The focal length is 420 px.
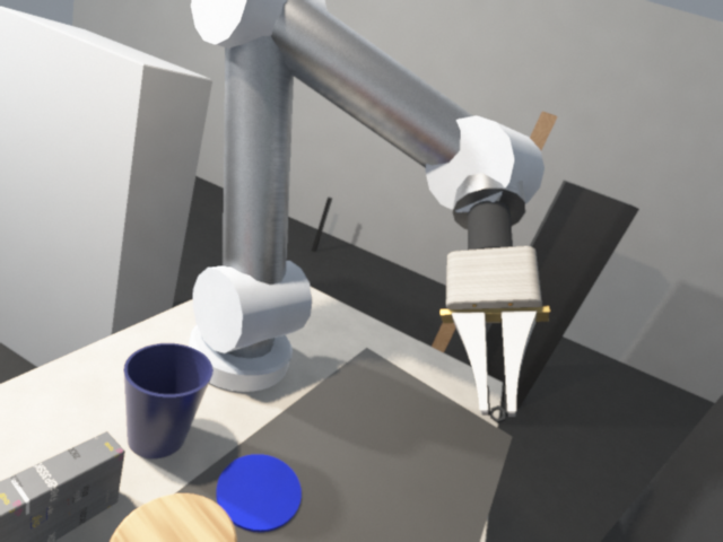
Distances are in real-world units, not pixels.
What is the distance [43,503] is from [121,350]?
26.5cm

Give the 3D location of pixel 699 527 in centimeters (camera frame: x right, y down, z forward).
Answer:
(48.7, 37.0, 60.9)

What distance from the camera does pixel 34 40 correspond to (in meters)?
1.216

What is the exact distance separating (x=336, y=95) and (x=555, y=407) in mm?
2657

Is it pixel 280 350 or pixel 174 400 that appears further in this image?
pixel 280 350

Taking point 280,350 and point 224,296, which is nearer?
point 224,296

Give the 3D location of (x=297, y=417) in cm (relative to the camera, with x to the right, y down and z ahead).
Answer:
(-8.3, 19.1, 55.3)

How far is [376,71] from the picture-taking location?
0.482 meters

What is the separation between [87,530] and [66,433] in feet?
0.371

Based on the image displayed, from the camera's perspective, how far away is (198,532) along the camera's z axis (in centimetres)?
26.8

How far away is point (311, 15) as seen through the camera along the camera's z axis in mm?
478

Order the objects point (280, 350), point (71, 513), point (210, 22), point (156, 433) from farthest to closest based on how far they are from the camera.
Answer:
1. point (280, 350)
2. point (210, 22)
3. point (156, 433)
4. point (71, 513)

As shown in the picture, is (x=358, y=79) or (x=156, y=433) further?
(x=358, y=79)

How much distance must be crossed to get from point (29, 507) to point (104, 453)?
0.057 metres

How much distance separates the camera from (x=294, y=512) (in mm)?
429

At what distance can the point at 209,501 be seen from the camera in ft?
0.944

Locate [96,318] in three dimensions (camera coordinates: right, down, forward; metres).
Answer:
(-0.898, 0.163, 1.432)

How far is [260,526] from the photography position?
0.404m

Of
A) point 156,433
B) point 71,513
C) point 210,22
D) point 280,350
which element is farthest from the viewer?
point 280,350

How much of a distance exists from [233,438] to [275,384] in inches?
4.29

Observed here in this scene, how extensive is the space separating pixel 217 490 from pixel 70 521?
0.122m

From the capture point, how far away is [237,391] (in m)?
0.559

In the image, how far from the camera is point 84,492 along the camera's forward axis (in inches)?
13.58
